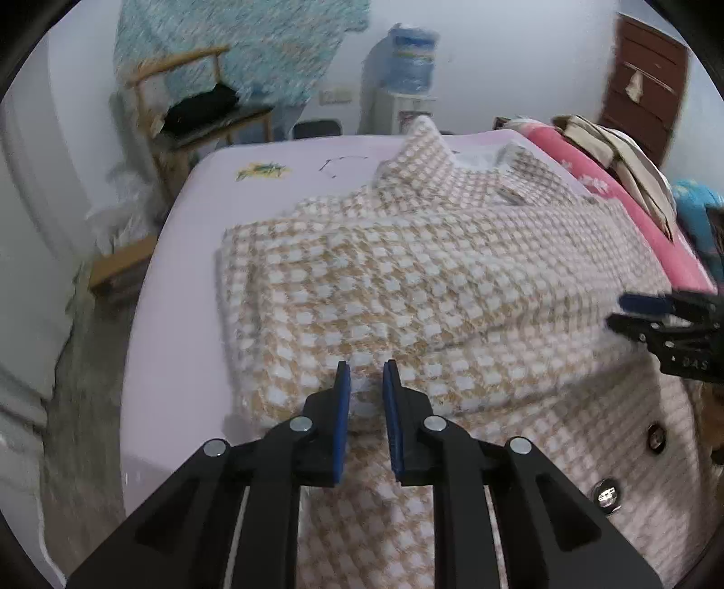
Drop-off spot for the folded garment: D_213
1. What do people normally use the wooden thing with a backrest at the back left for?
It is normally used for sitting on.
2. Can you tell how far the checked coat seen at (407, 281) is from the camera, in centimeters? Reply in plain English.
Somewhere near 15.4 centimeters.
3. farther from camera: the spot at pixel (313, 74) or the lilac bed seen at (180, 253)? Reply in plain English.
My answer is the spot at pixel (313, 74).
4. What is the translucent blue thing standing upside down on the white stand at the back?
It is a large water bottle on a dispenser.
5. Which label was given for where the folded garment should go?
D_213
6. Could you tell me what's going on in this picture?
A gripper is held over a checked garment spread on a pale lilac surface in a room, with another dark gripper reaching in from the right.
